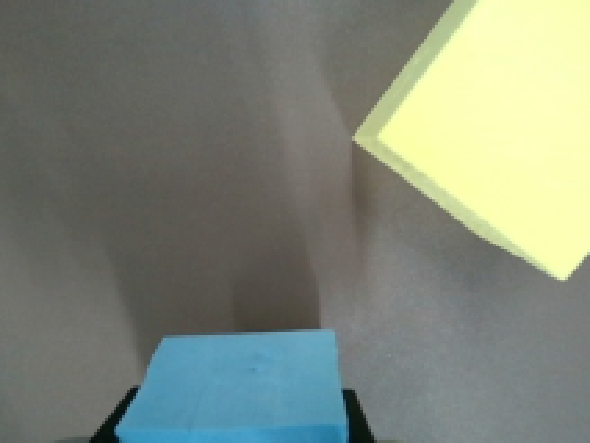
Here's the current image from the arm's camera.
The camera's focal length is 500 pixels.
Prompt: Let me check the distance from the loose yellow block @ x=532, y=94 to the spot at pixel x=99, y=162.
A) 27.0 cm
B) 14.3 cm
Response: B

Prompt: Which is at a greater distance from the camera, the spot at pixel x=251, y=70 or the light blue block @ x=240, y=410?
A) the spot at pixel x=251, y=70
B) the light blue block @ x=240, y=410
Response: A

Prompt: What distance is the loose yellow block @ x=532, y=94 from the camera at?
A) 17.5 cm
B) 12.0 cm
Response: B

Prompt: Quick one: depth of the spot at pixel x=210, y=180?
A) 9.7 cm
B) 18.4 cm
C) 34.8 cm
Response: B

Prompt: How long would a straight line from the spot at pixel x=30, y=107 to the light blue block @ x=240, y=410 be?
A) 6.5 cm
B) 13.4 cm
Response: B

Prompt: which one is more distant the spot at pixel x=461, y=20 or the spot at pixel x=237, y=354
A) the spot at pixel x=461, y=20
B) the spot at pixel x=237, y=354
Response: B

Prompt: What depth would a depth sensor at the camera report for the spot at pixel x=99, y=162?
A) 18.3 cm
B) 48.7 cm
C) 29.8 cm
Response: A

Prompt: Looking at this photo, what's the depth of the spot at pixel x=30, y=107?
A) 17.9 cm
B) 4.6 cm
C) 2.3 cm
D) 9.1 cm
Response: A

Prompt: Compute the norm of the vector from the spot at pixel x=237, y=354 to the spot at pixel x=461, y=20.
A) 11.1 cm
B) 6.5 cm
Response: A

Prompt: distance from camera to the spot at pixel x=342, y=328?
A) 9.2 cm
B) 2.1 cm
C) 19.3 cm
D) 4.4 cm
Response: C

